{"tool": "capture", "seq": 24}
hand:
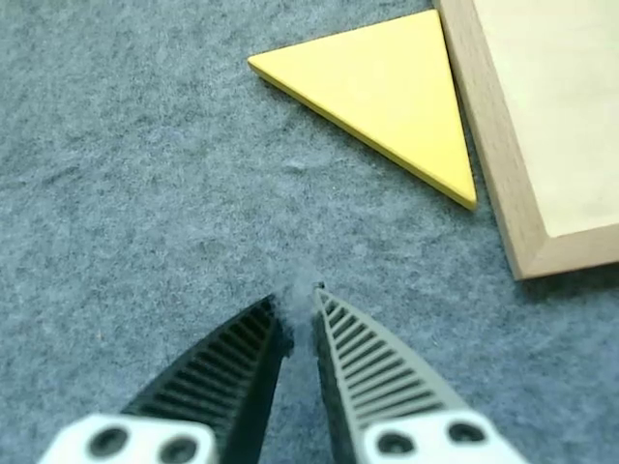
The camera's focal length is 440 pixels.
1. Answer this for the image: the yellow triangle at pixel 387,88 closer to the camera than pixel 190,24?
Yes.
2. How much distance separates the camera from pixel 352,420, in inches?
About 3.2 inches.
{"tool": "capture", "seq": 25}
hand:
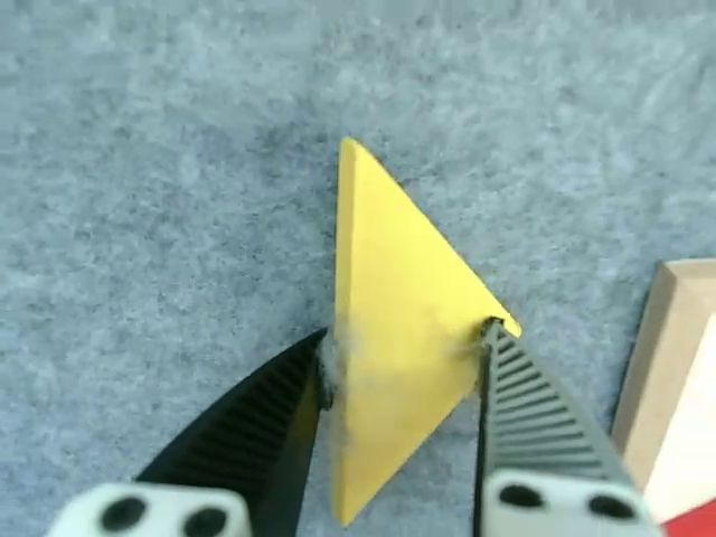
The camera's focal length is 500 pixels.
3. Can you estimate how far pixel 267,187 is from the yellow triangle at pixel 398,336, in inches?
About 1.8 inches.
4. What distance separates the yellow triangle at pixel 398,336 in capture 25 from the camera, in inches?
About 4.6 inches.
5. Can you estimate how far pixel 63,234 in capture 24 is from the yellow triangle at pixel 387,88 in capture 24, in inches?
About 5.5 inches.
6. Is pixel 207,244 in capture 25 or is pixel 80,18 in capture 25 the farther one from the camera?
Pixel 207,244 in capture 25.
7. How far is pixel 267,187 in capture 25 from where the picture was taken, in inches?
About 4.3 inches.
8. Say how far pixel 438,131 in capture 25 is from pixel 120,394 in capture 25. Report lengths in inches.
About 4.4 inches.
